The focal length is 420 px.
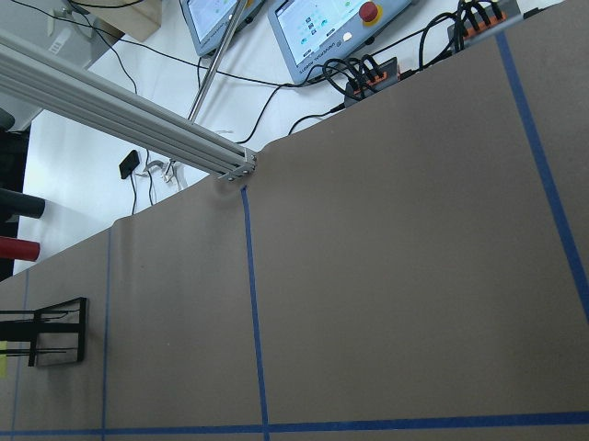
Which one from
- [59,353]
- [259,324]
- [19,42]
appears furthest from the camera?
[59,353]

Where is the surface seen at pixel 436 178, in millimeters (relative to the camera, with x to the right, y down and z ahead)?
(162, -46, 484)

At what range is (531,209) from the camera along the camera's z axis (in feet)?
1.369

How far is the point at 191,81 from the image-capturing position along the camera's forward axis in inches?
40.74

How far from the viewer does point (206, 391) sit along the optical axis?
0.637 meters

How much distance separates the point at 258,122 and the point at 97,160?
2.130 feet

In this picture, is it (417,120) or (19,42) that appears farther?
(417,120)

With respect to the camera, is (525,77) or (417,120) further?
(417,120)

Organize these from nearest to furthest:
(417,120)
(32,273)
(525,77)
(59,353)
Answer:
(525,77) < (417,120) < (59,353) < (32,273)

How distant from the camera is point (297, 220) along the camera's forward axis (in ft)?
1.959

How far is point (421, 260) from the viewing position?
47.5 centimetres

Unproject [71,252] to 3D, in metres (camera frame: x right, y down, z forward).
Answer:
(-0.529, 0.079, 1.003)

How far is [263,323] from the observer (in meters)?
0.596

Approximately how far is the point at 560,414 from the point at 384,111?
1.233ft

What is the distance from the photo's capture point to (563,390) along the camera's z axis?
37.1 cm

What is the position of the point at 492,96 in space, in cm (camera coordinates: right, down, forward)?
(21.7, -13.5, 46.4)

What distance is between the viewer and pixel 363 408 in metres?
0.481

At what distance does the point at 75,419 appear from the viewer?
845 millimetres

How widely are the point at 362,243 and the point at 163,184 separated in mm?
638

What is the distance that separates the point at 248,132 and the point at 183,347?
1.417ft

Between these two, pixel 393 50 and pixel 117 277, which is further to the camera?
pixel 117 277

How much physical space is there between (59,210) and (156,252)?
2.431ft

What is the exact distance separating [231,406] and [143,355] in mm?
233
